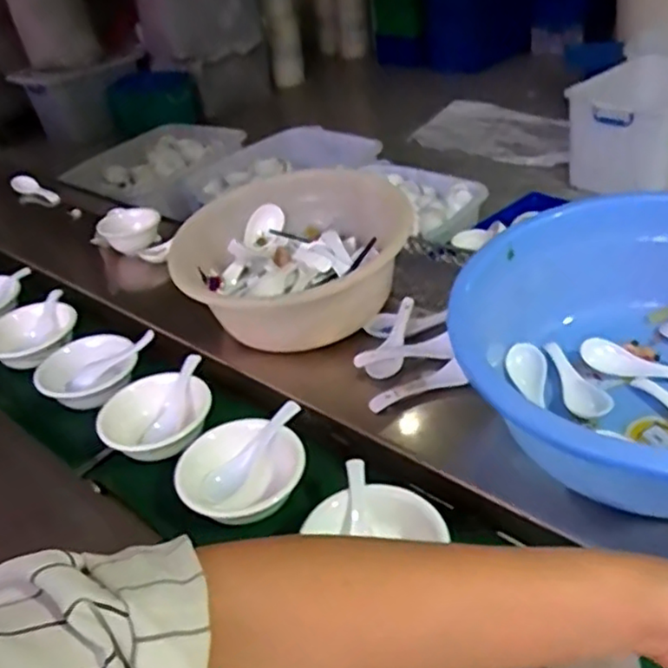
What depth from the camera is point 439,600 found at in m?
0.281

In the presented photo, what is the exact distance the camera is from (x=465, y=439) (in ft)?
2.035

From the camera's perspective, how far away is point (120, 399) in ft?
2.338

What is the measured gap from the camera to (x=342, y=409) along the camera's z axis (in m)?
0.686

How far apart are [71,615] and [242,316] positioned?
0.465 meters

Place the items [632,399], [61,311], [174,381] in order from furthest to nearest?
[61,311]
[174,381]
[632,399]

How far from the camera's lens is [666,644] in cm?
29.3

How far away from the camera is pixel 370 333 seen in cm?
74.4

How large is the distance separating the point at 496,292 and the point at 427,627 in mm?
418

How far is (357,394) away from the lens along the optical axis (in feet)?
2.247

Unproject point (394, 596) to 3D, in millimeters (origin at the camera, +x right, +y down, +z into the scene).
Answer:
(25, 110, 280)

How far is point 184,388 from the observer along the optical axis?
2.348 feet

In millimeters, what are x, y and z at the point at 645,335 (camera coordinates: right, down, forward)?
(311, 1, 663)

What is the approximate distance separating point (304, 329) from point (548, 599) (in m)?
0.429

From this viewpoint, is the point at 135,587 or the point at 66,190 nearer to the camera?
the point at 135,587

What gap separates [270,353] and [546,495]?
318 millimetres

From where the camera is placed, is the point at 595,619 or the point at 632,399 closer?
the point at 595,619

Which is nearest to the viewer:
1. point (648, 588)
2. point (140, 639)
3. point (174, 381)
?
point (140, 639)

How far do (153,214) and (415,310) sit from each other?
18.04 inches

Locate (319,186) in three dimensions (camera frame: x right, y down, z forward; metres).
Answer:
(-0.018, -0.184, 0.831)

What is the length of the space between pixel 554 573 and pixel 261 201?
0.627m

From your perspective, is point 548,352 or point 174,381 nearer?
point 548,352

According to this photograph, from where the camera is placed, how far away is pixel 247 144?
2818 mm
